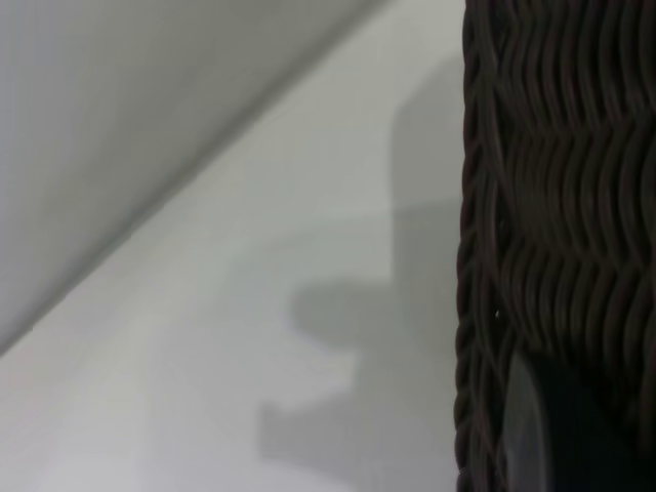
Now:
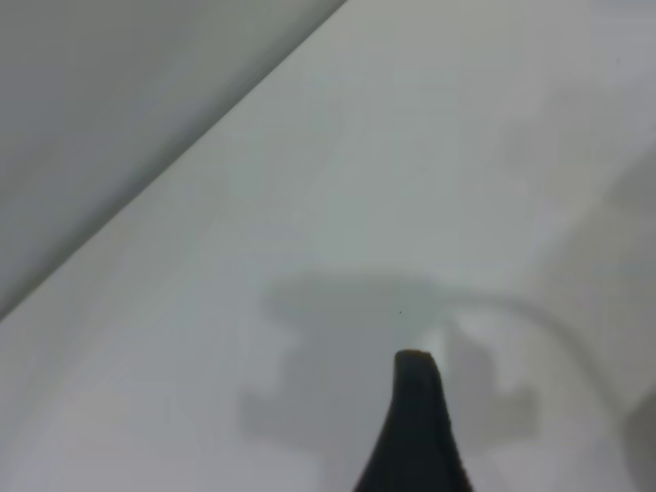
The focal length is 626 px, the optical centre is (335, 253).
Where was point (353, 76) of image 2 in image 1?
[376, 86]
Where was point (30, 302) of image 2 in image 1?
[31, 341]
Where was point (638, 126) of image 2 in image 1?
out of view
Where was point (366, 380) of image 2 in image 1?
[398, 426]
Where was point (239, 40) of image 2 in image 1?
[251, 51]
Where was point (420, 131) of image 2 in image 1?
[452, 145]
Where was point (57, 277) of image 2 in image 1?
[60, 313]
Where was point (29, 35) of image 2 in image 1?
[15, 51]
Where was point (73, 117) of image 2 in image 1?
[70, 140]
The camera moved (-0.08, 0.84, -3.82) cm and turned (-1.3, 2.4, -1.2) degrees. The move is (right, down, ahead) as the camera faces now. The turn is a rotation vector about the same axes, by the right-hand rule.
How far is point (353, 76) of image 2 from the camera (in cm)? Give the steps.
In image 1: (376, 86)
Lens distortion: small
With the camera's turn undone = (376, 86) rotated by (1.3, -2.4, 1.2) degrees = (354, 72)
Disparity in y = 72 - 76 = -4 px, too small to triangulate
Depth by eye ≈ 40.2 cm
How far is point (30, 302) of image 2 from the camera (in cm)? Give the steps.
In image 1: (31, 341)
Lens distortion: small
With the camera's turn undone = (31, 341) rotated by (1.3, -2.4, 1.2) degrees = (-3, 322)
Disparity in x = -3 - 30 = -33 px
Pixels from centre = -3 - 335 = -338 px
Depth = (focal length · move right - pixels from centre · move ahead) / disparity = (626 · (-0.08) - (-338) · (-3.82)) / (-33) = (-50.08 - 1291.16) / (-33) = -1341.24 / (-33) = 40.6 cm
